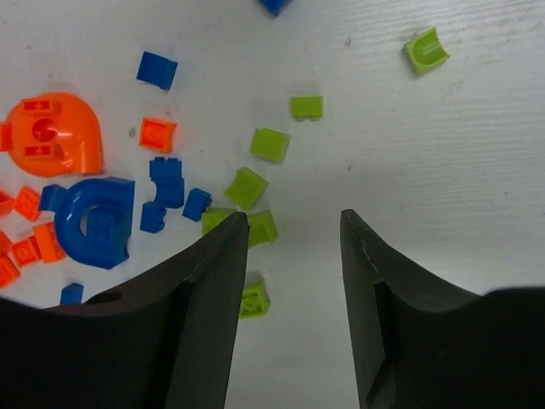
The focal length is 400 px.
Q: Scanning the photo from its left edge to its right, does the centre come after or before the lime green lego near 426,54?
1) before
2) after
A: 1
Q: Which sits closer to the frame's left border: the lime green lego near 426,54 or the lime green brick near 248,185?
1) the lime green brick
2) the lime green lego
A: 1
